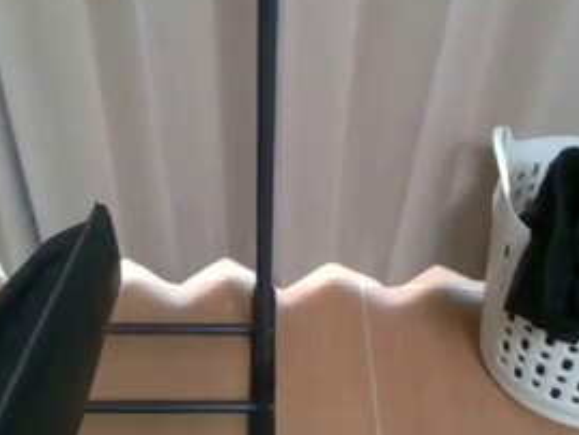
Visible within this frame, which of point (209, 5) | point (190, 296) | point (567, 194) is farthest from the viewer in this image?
point (190, 296)

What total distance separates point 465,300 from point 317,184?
369mm

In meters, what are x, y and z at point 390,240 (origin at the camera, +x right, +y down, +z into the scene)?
(0.176, 0.040, 1.208)

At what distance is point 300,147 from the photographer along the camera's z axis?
43.26 inches

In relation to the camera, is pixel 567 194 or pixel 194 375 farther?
pixel 194 375

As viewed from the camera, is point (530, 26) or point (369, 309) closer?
point (530, 26)

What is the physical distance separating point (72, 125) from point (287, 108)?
327 millimetres

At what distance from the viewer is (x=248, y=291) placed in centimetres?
127.2

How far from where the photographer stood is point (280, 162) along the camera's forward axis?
3.598ft

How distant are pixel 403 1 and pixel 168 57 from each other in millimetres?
336

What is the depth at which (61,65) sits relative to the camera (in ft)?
3.362

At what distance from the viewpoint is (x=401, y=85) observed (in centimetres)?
105.3

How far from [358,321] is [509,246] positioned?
0.361 meters

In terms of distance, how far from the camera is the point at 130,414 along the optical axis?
104.4 cm

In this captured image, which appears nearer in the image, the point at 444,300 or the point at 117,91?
the point at 117,91

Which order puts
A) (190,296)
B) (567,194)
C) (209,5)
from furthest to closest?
(190,296)
(209,5)
(567,194)

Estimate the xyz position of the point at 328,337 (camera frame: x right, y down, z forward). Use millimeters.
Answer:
(68, 207, 1199)

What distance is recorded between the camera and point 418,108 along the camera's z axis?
3.449 feet

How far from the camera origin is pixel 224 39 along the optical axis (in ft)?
3.453

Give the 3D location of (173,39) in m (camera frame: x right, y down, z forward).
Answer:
(-0.160, -0.245, 1.005)

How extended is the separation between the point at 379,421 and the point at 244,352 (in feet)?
0.834

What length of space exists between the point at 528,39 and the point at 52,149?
0.719 metres

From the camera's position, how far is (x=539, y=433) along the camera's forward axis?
1.045 metres
